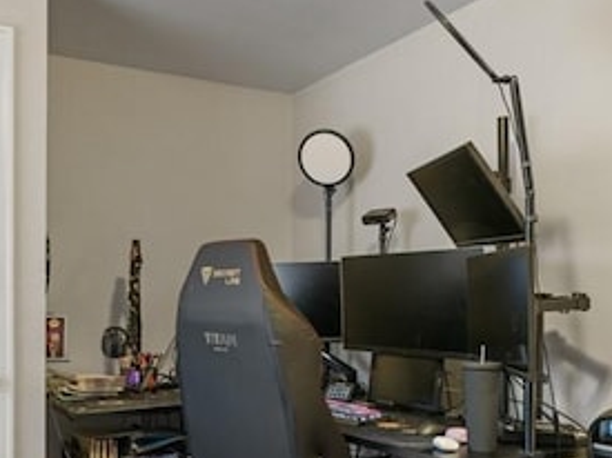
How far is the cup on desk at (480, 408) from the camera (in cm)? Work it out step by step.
Edge pixels: (482, 361), (482, 454)
Actual size: about 25.3 cm
Size in pixels = 454 - 361 = 93 px
Focal length: about 670 px
Depth = focal length * actual size / size in pixels = 670 * 25.3 / 93 = 182.3 cm
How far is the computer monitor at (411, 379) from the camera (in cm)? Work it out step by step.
Edge pixels: (368, 383), (445, 383)
Actual size: about 28.5 cm
Size in pixels = 445 - 368 = 77 px
Depth = focal length * actual size / size in pixels = 670 * 28.5 / 77 = 248.0 cm
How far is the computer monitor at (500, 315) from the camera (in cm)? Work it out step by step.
Edge pixels: (504, 247), (506, 366)
Actual size: about 34.9 cm
Size in pixels = sqrt((506 - 504)^2 + (366 - 247)^2) = 119 px
Depth = focal length * actual size / size in pixels = 670 * 34.9 / 119 = 196.5 cm
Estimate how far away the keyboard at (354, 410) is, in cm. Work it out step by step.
Edge pixels: (329, 409), (382, 415)
Actual size: about 18.6 cm
Size in pixels = sqrt((382 - 329)^2 + (415 - 409)^2) = 53 px
Depth = focal length * actual size / size in pixels = 670 * 18.6 / 53 = 235.1 cm
